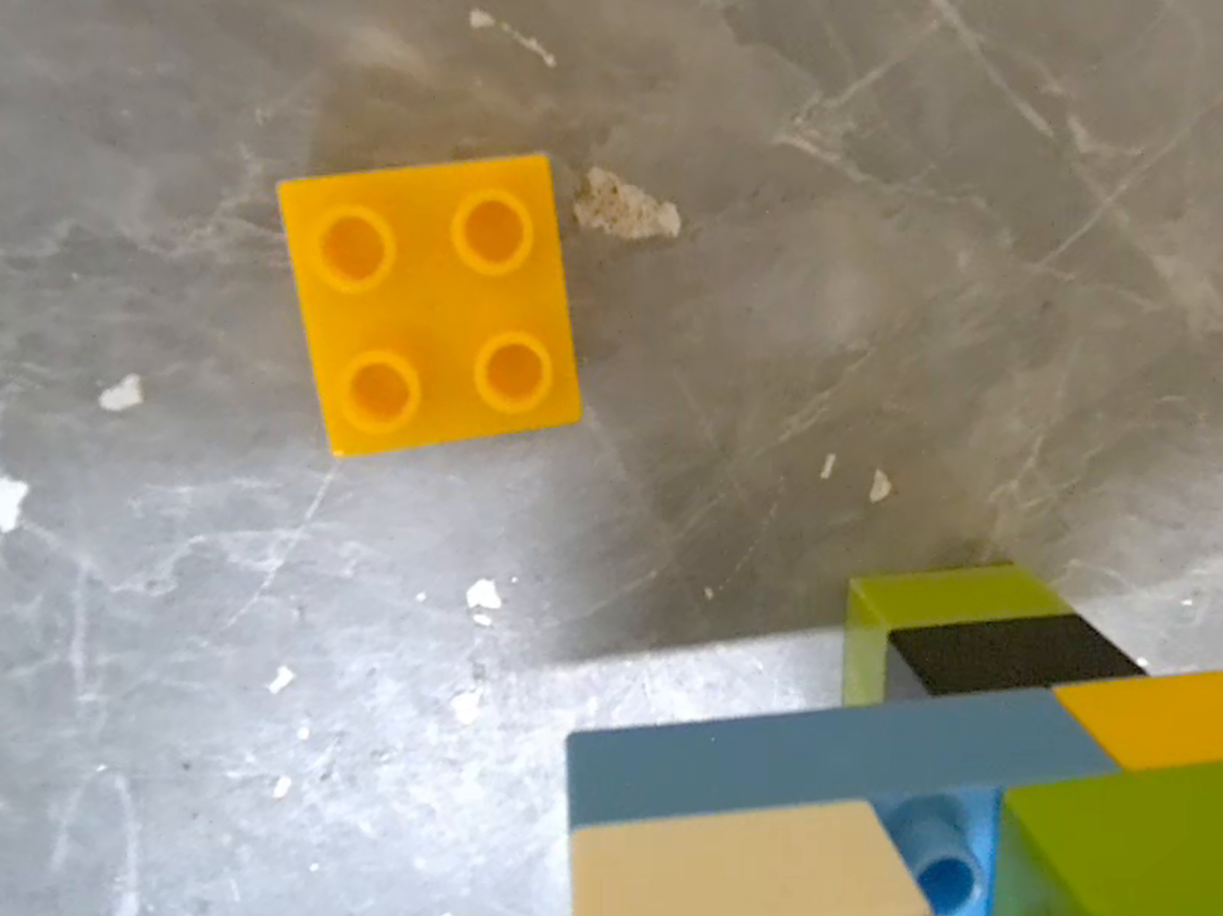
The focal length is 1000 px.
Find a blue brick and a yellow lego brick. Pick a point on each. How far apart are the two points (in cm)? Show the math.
Blue brick: at (924, 761), depth ~ 11.5 cm
Yellow lego brick: at (426, 250), depth ~ 12.1 cm
Gap in the image plane ~ 8.1 cm
Depth gap = 12.1 - 11.5 = 0.6 cm
Straight-line distance = sqrt(gap in the image plane**2 + depth gap**2) = sqrt(8.1**2 + 0.6**2) = 8.1 cm
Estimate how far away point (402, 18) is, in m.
0.131
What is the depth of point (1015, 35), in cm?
14.9
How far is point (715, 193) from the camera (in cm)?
14.5
